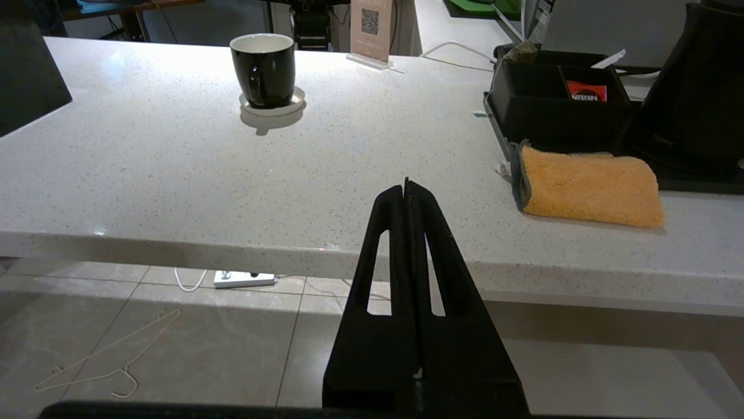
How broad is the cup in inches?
3.2 inches
